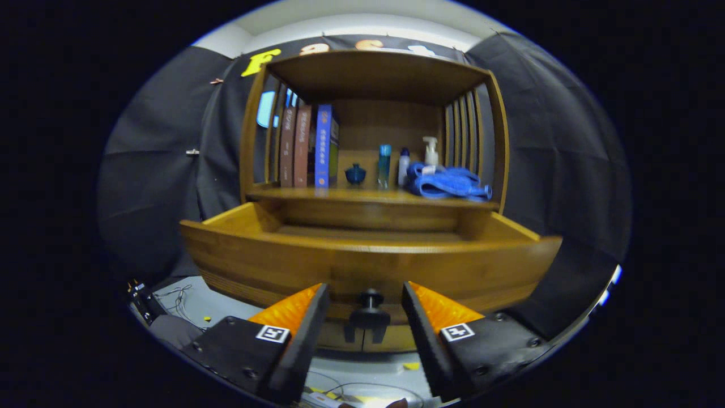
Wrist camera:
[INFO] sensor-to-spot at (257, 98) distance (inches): 10.9
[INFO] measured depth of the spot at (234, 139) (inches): 33.1
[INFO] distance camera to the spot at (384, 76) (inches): 15.1
